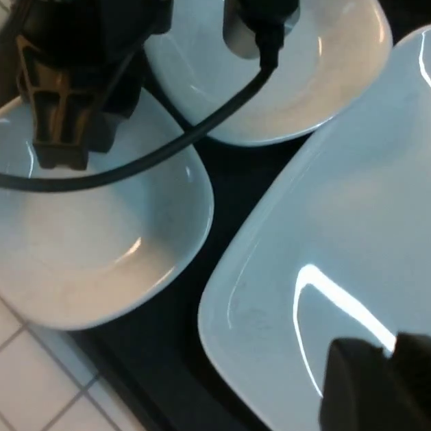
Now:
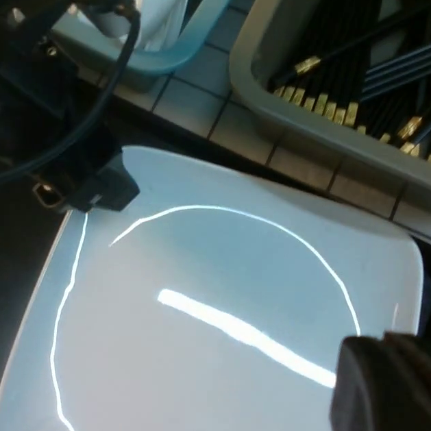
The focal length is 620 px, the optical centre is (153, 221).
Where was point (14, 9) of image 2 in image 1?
moved
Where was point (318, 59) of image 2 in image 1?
out of view
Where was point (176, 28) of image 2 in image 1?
out of view
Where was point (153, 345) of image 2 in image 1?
[400, 273]
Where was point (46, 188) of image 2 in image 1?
moved
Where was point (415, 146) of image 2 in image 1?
out of view
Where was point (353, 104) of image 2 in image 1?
out of view
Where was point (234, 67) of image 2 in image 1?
out of view
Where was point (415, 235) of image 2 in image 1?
out of view
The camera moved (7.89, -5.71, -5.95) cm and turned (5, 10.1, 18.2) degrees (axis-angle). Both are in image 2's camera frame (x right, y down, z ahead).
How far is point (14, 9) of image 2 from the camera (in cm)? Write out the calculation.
Same point in image 1: it moved, so can't triangulate
Depth ≈ 28.5 cm
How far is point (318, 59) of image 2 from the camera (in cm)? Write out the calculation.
Same point in image 1: out of view, so can't triangulate
Depth ≈ 45.9 cm
